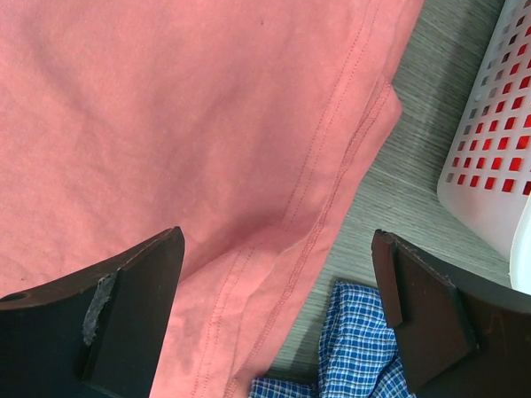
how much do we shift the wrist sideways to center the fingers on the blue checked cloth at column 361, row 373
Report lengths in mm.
53 mm to the right
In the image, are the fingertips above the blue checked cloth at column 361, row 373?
yes
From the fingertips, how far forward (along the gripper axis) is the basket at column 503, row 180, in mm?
33 mm
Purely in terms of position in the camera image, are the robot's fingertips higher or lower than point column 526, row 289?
higher
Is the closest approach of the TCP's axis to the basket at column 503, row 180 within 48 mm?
no
